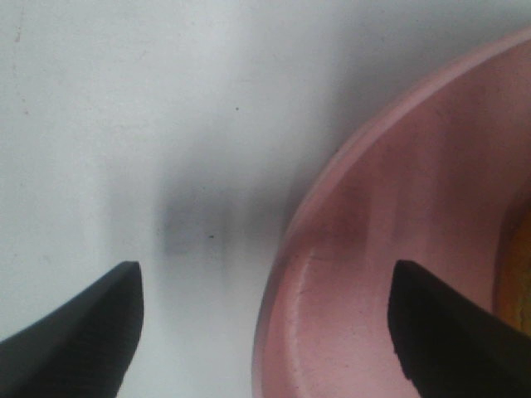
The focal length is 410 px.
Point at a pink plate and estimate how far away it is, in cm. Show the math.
Pixel: (348, 273)
Opposite edges: (312, 189), (504, 247)
Apparent size = √((504 - 312)² + (247 - 189)²) = 201 px
Physical size ≈ 6.7 cm
Depth = focal length · physical size / apparent size = 410 · 6.7 / 201 = 13.7 cm
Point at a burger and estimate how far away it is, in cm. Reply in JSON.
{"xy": [519, 273], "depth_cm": 13.5}
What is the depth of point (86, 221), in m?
0.139
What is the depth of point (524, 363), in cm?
7.1
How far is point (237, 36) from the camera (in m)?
0.129
